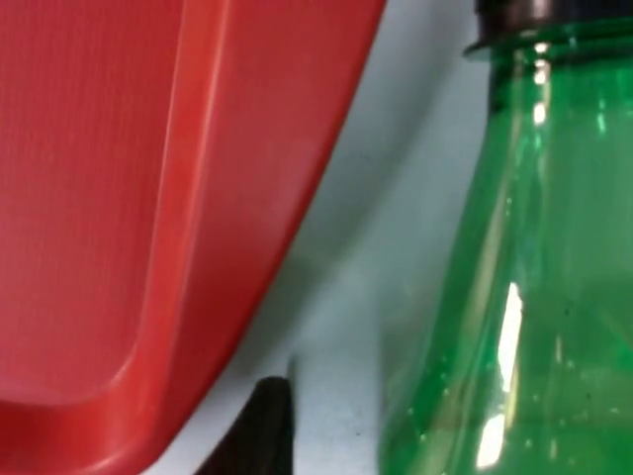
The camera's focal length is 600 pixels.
Prompt: Is it point (x=274, y=43) or point (x=155, y=98) that's farther from the camera?
Response: point (x=155, y=98)

Prompt: point (x=362, y=26) vs point (x=347, y=348), which is further away
Response: It would be point (x=347, y=348).

Prompt: please estimate depth for point (x=429, y=140)
Response: Somewhere near 4.8in.

Prompt: Please report the distance between the lens and point (x=109, y=167).
Response: That's 4.8in.

